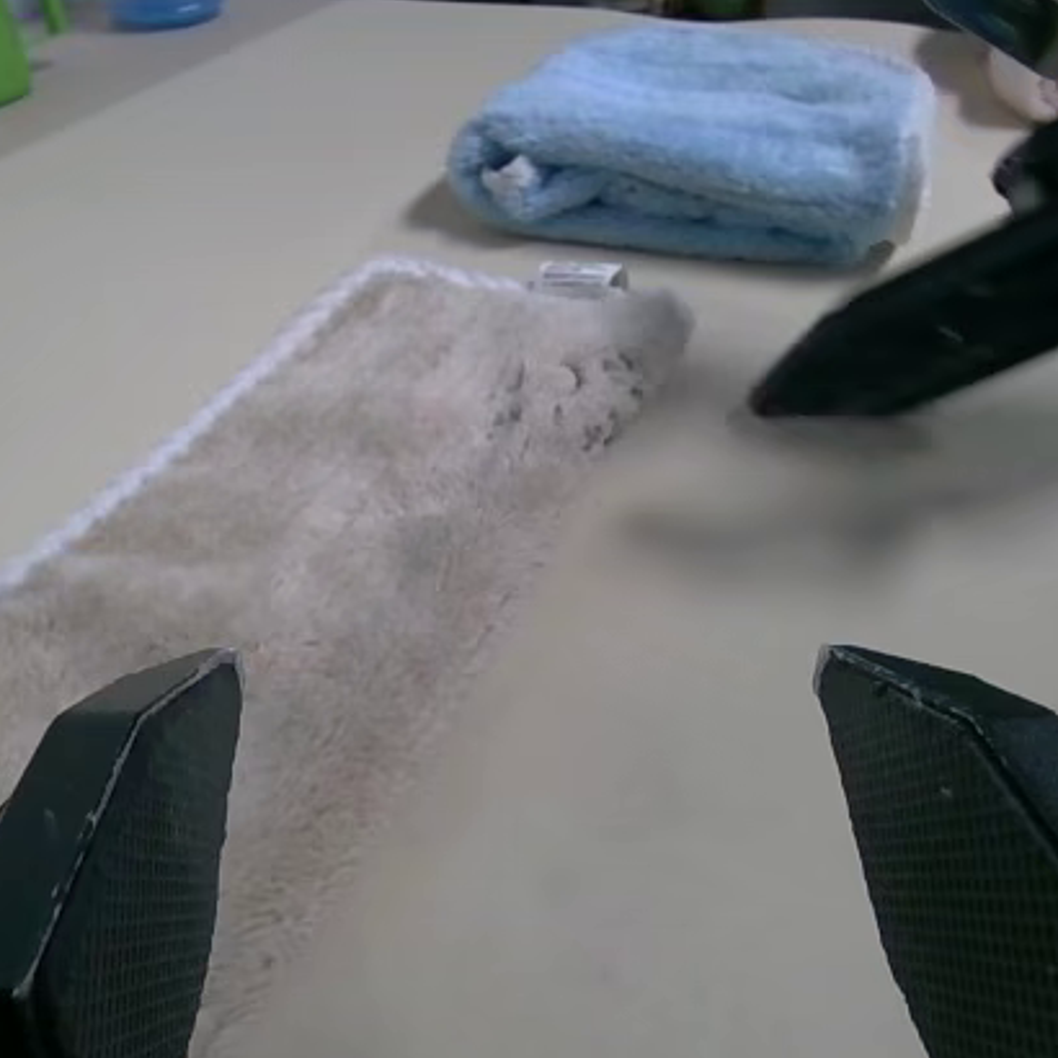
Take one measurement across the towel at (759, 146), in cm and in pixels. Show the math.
True span ≈ 14.8 cm
Opposite edges: (475, 115), (924, 164)
Span in the image = √((924 - 475)² + (164 - 115)²) = 452 px
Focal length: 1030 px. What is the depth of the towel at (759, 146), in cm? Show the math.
Distance from the camera = focal length × true span / span in the image = 1030 × 14.8 / 452 = 33.7 cm
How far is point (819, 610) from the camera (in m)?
0.212
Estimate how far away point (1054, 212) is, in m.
0.203
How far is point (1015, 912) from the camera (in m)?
0.069
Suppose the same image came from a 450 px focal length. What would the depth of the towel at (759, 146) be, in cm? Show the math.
Distance from the camera = focal length × true span / span in the image = 450 × 14.8 / 452 = 14.7 cm
